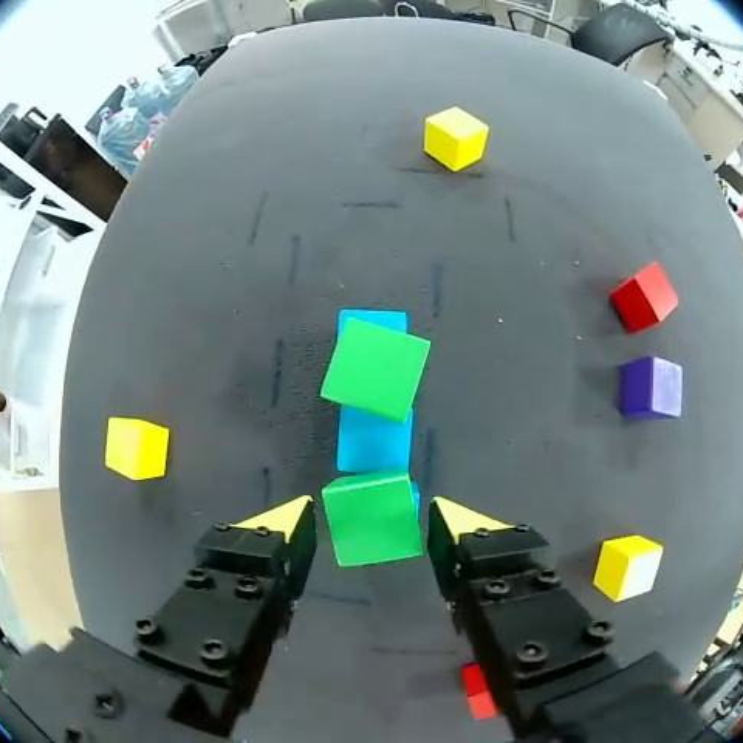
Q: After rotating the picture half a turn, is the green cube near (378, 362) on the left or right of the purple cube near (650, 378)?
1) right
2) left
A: 1) right
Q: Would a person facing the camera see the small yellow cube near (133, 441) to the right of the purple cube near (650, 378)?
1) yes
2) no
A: 1) yes
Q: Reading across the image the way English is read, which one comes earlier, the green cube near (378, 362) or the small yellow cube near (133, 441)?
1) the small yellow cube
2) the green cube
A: 1) the small yellow cube
